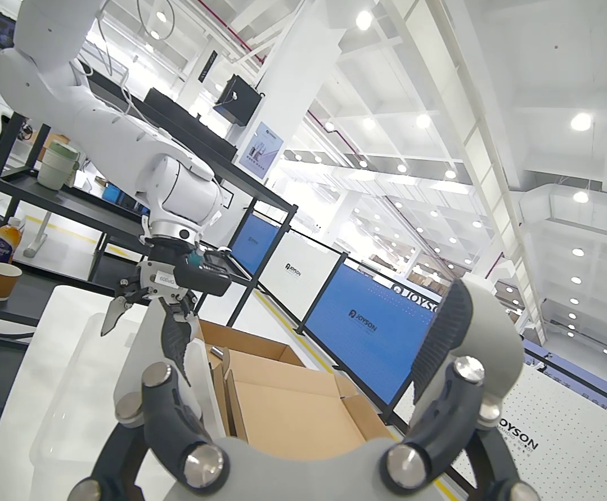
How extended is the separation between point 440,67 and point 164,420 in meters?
3.845

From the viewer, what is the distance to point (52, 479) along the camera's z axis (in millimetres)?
263

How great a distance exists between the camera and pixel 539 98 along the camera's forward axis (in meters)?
3.022

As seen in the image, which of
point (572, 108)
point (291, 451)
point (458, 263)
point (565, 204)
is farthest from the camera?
point (458, 263)

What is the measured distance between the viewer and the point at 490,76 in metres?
3.182

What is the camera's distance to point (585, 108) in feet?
8.985

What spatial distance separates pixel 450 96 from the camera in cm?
308.1

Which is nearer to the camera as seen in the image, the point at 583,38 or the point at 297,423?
the point at 297,423

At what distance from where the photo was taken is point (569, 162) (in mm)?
3421

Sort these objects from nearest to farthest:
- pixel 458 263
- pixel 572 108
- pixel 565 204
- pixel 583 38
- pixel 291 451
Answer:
pixel 291 451 < pixel 583 38 < pixel 572 108 < pixel 565 204 < pixel 458 263

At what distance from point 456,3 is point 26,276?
4116 mm

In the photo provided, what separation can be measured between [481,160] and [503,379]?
4474 millimetres

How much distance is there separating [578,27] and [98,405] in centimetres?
414.7

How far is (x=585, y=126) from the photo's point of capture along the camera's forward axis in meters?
2.888

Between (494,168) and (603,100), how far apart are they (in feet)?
4.555

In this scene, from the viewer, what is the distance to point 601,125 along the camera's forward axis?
2756mm

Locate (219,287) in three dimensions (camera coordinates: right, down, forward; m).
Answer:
(-0.110, 0.051, 0.357)

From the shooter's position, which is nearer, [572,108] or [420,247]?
[572,108]

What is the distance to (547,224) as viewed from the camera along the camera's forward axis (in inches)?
171.95

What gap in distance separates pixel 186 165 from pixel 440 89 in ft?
11.552

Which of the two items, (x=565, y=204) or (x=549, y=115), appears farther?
(x=565, y=204)

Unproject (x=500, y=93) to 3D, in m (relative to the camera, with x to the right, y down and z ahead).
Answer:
(2.534, -2.028, 3.284)

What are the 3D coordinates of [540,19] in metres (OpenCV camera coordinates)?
(2.330, -2.301, 2.363)
